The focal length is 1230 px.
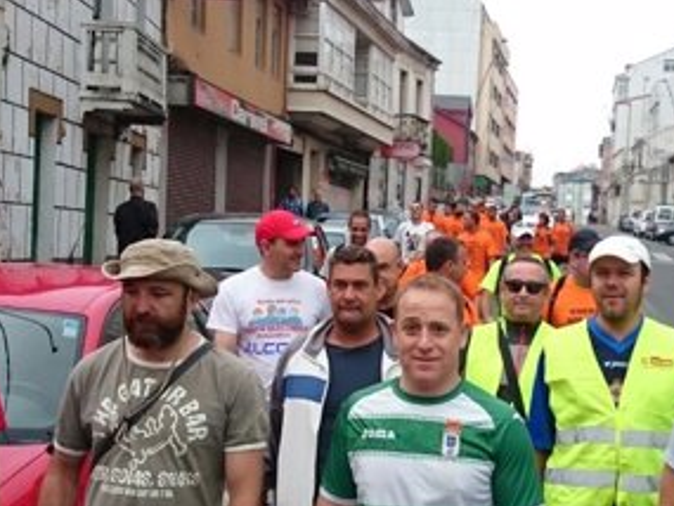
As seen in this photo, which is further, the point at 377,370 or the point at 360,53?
the point at 360,53

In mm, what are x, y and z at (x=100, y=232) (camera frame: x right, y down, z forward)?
(-4291, -355, 22749)

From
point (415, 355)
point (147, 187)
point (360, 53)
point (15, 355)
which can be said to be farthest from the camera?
point (360, 53)

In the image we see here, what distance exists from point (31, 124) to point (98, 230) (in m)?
4.36

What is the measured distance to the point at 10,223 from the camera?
17.6m

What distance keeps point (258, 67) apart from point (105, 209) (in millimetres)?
11046

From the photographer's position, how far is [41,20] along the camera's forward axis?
18632mm

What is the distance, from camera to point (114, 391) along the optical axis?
11.8 ft

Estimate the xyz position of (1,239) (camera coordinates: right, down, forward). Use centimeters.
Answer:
(-456, -17, 1710)

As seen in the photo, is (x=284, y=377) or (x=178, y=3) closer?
(x=284, y=377)

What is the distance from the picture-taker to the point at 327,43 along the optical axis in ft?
120

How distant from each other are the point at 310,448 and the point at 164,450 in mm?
1051

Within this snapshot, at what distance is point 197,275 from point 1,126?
1414 centimetres

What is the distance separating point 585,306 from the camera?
6.94 meters

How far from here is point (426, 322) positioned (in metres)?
3.24

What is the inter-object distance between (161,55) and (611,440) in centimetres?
1920

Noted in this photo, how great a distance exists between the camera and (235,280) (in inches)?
248

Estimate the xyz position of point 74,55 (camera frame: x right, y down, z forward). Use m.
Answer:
(-4.23, -3.18, 20.35)

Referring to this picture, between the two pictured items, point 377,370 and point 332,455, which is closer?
point 332,455

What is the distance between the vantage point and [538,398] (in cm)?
443

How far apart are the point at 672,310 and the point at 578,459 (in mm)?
18384

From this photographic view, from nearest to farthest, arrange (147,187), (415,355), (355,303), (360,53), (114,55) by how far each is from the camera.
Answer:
(415,355) < (355,303) < (114,55) < (147,187) < (360,53)

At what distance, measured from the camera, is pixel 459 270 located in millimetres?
7895
